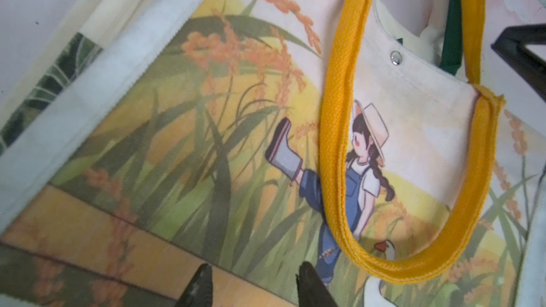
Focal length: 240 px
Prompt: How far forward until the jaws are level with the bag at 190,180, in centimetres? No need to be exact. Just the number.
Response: 4

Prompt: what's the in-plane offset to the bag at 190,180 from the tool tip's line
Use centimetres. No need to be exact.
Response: left by 3, then up by 2

